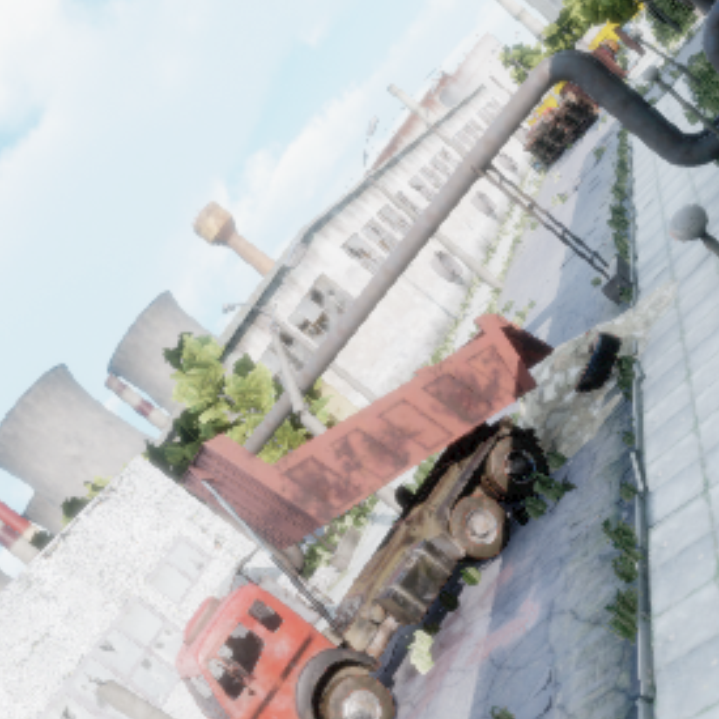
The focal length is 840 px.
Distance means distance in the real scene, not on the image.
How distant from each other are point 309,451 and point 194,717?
1043cm

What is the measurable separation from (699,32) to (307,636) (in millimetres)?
45864

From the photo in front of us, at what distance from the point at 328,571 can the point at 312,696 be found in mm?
14778

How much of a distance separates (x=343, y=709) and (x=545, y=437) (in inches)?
304

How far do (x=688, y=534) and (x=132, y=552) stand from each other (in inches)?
692

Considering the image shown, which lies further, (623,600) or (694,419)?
(694,419)

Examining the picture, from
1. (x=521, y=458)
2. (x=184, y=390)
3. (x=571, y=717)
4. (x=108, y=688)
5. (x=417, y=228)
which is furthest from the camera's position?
(x=184, y=390)

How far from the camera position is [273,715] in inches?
534

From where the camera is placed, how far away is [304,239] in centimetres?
4787

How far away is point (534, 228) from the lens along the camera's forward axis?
51.4 metres

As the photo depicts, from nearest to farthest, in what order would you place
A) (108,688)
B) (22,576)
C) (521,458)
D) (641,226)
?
(108,688)
(521,458)
(22,576)
(641,226)

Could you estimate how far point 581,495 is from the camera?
1515 centimetres

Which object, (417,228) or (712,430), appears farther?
(417,228)

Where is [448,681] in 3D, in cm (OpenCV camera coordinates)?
(151, 558, 1389)

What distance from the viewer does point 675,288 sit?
1961cm

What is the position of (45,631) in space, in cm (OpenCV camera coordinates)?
(-832, 716, 2036)

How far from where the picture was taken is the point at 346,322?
25082 millimetres

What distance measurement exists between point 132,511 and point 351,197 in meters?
33.9

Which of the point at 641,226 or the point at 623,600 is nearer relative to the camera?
the point at 623,600

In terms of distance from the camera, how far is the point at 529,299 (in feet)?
110

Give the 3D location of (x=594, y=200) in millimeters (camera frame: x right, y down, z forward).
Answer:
(9849, -6331, 39920)

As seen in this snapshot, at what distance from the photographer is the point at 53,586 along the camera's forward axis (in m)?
21.6

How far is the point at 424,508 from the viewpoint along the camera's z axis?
55.3 feet
